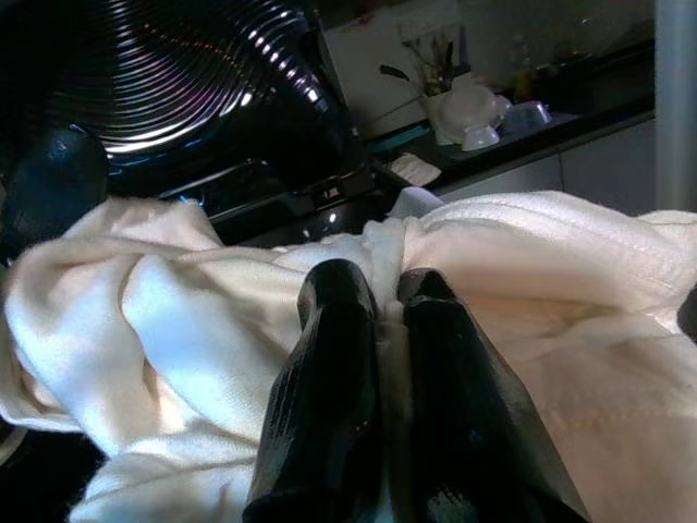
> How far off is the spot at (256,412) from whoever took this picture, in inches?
3
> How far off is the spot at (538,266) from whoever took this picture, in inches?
4
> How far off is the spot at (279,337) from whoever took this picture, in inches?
4
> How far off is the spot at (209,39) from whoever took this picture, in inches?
20
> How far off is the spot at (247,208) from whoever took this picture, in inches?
24
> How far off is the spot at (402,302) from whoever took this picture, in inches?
4
